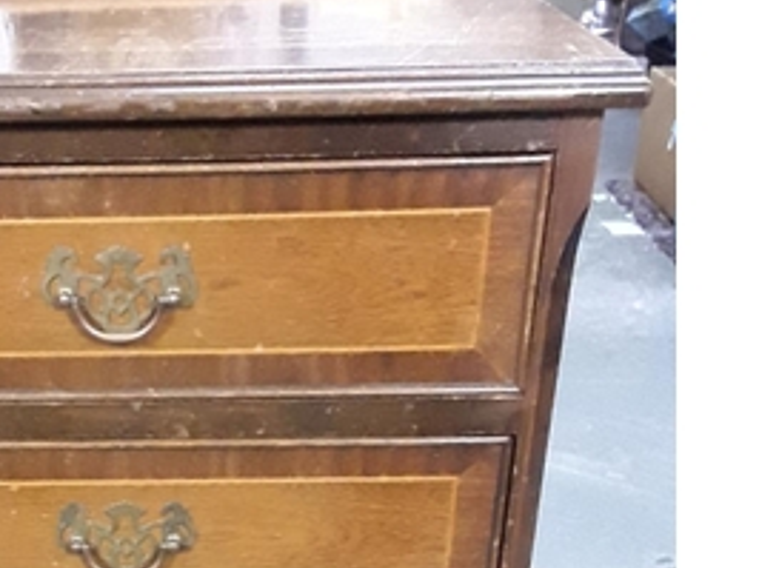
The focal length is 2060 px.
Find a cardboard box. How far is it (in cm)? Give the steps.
Position in the image: (660, 144)
Opposite edges: (657, 204), (660, 69)
Apparent size = sqrt((660 - 657)**2 + (204 - 69)**2) = 135 px
Physical size ~ 20.5 cm
Depth = focal length * physical size / apparent size = 2060 * 20.5 / 135 = 312.8 cm
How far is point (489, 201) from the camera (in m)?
1.10
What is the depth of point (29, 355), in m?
1.15
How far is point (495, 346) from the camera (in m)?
1.14
